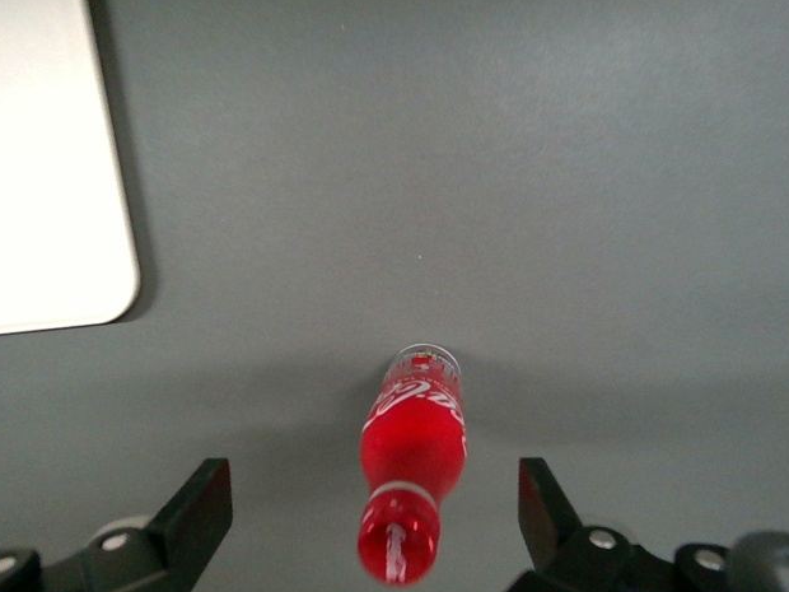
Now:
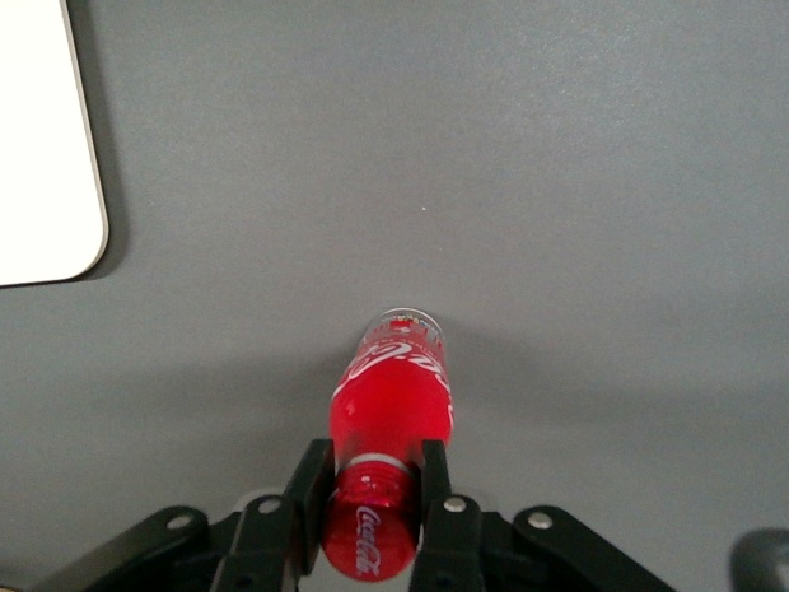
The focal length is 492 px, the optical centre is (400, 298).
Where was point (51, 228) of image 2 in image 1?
[87, 276]
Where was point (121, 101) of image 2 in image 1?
[149, 156]
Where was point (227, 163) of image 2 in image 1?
[249, 211]
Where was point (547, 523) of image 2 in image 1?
on the gripper
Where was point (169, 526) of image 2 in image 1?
on the gripper
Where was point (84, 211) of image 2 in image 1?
[118, 260]
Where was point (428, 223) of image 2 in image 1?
[440, 262]
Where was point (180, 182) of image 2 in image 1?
[205, 230]
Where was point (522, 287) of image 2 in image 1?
[532, 319]
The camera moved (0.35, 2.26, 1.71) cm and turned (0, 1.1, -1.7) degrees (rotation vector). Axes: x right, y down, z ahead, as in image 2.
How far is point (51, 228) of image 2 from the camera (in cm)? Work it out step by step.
Same point in image 1: (87, 276)
Lens distortion: small
With the camera's turn undone = (87, 276) rotated by (0, -1.1, 1.7) degrees = (74, 266)
Shift in y = 266 - 228 = 38 px
Pixels from centre = 266 - 298 = -32 px
Depth = (focal length * move down - pixels from centre * move ahead) / shift = (492 * 2.26 - (-32) * 1.71) / 38 = (1111.92 - (-54.72)) / 38 = 1166.64 / 38 = 30.7 cm
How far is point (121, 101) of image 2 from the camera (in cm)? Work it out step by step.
Same point in image 1: (149, 156)
Lens distortion: small
With the camera's turn undone = (149, 156) rotated by (0, -1.1, 1.7) degrees = (141, 147)
Shift in y = 147 - 101 = 46 px
Pixels from centre = 147 - 298 = -151 px
Depth = (focal length * move down - pixels from centre * move ahead) / shift = (492 * 2.26 - (-151) * 1.71) / 46 = (1111.92 - (-258.21)) / 46 = 1370.13 / 46 = 29.8 cm
